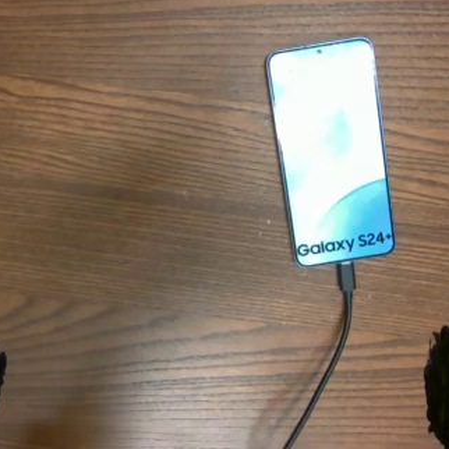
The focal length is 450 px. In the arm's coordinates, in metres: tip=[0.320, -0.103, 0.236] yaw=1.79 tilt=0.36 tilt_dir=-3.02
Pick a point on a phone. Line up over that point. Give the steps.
Phone: pixel (322, 74)
Going straight down, the gripper lands at: (207, 211)
Gap right in the picture ≈ 0.080 m
Gap up in the picture ≈ 0.098 m
Picture right, in the arm's axes = (cos(yaw), sin(yaw)) = (cos(1.79), sin(1.79)) = (-0.217, 0.976)
Picture up, in the arm's axes = (-sin(yaw), cos(yaw)) = (-0.976, -0.217)
Move = gap right * picture right + gap up * picture up = 0.080 * (-0.217, 0.976) + 0.098 * (-0.976, -0.217) = (-0.113, 0.057) m
Goal = tip + move = (0.320, -0.103) + (-0.113, 0.057) = (0.207, -0.046) m
Distance to move = sqrt((-0.113)^2 + 0.057^2) = 0.127 m
Lined up before the move (within 0.02 m)? 0.127 >= 0.02, so no
